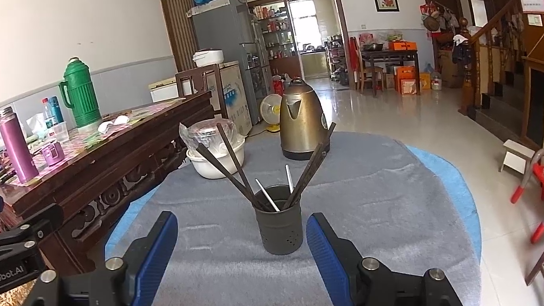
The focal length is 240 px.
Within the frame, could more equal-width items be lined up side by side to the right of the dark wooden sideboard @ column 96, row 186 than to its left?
yes

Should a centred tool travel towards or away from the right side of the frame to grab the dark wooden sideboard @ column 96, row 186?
away from

